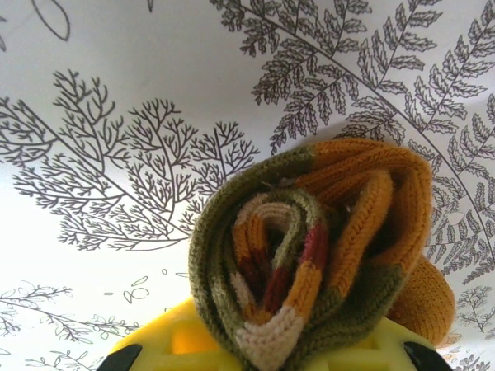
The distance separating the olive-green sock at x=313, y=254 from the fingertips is 4 cm.
